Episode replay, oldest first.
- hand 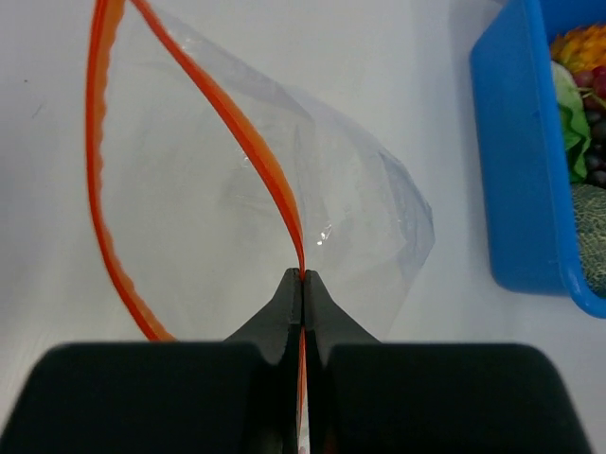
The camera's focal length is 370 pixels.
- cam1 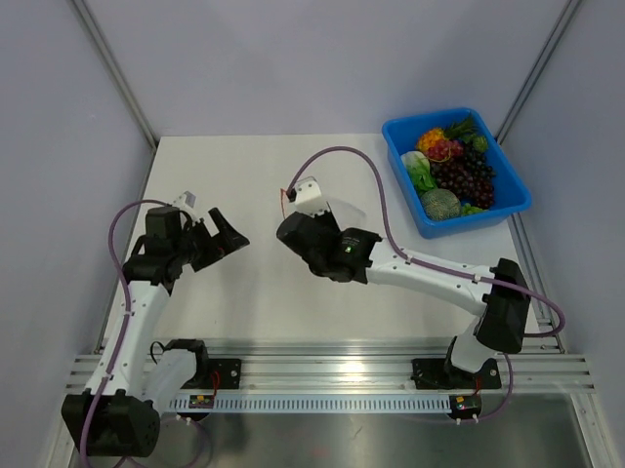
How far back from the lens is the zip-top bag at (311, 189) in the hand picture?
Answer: 39.7 cm, roughly.
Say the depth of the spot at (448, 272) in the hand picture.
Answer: Estimated at 42.1 cm.
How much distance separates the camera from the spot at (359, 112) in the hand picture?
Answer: 43.2 cm from the camera.
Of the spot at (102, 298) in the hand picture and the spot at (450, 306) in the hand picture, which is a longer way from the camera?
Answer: The spot at (450, 306) in the hand picture lies farther out.
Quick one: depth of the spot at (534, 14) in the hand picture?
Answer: The camera is 37.0 cm from the spot at (534, 14) in the hand picture.
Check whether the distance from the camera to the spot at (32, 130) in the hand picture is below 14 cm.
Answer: Nope
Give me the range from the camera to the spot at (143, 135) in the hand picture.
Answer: That's 35.7 cm.
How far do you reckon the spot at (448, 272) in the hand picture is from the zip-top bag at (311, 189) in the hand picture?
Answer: Straight line: 18.2 cm.
